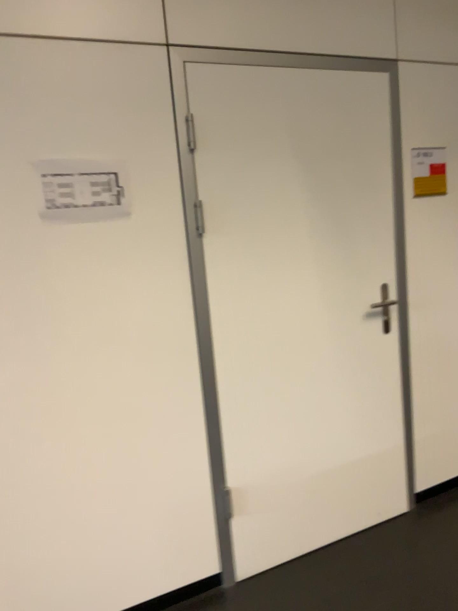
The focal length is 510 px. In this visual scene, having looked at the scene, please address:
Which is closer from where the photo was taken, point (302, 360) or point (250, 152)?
point (250, 152)

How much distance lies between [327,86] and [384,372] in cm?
128

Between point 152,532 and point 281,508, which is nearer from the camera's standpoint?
point 152,532

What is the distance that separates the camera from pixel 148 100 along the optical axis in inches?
70.0

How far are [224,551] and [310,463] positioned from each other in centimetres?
51

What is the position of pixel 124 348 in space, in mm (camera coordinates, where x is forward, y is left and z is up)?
(1832, 377, -159)

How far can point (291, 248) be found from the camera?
210 centimetres

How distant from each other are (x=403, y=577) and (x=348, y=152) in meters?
1.75

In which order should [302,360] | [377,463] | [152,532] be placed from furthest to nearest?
[377,463] > [302,360] > [152,532]

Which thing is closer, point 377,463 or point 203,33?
point 203,33

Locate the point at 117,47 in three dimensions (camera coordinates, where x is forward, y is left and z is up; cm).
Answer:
(172, 38, 85)

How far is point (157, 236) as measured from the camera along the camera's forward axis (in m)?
1.85

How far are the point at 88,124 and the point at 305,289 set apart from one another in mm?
1050

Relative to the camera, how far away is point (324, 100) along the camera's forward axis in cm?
210

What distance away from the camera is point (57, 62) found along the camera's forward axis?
1.64 m

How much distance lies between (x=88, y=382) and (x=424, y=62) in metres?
2.00

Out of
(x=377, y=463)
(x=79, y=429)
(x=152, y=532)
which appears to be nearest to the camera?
(x=79, y=429)

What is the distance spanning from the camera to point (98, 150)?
1726 mm

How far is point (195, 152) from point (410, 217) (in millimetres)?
1081

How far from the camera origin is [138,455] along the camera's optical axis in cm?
190

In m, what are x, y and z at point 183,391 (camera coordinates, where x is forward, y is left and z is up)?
(1.95, 0.18, -0.33)

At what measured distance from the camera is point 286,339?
2135 mm

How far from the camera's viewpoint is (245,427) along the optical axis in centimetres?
209
